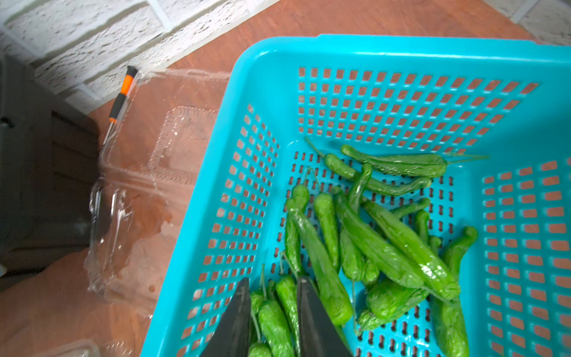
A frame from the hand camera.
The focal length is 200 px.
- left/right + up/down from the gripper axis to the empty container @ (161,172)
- 159 millimetres left; 26 millimetres down
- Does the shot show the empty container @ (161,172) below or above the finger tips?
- above
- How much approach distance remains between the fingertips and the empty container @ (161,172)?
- 177 millimetres
